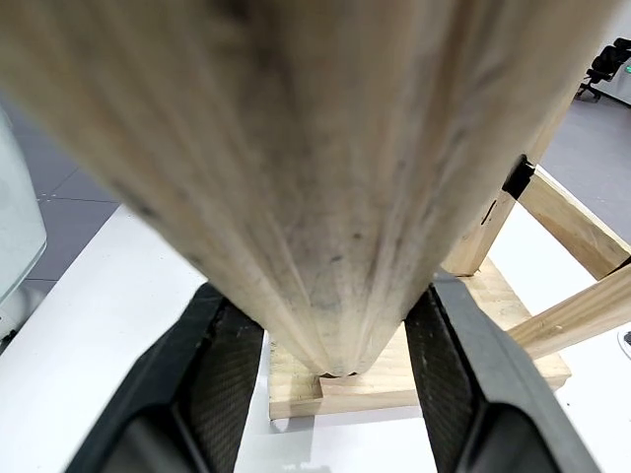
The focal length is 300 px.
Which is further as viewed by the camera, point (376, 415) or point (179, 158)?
point (376, 415)

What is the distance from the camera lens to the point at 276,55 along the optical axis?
0.03m

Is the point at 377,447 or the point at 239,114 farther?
the point at 377,447

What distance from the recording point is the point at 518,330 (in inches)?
7.94

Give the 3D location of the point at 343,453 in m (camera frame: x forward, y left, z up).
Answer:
(0.198, -0.012, -0.133)

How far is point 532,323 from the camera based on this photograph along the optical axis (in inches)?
7.57

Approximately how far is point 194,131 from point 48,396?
0.901 ft

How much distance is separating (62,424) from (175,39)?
0.27 meters

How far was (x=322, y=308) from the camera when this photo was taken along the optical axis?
0.212 ft

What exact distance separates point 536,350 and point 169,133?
9.08 inches

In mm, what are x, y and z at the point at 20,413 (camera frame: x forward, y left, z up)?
(198, 207, -109)

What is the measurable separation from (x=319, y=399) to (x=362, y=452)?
0.157ft

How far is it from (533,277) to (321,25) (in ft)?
1.30

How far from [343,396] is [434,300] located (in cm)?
15.0

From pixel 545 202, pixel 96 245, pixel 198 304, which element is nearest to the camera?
pixel 198 304

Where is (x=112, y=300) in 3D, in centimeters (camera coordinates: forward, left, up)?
(26.8, 19.0, -4.3)

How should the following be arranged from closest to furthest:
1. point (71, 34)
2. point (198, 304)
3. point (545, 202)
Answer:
point (71, 34)
point (198, 304)
point (545, 202)

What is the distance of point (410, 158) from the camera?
0.130ft

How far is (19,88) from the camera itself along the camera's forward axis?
30 mm

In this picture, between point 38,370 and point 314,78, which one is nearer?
point 314,78

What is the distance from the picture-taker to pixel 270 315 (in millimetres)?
68

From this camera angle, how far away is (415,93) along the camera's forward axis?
0.03 m

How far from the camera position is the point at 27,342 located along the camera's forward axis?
0.23 m
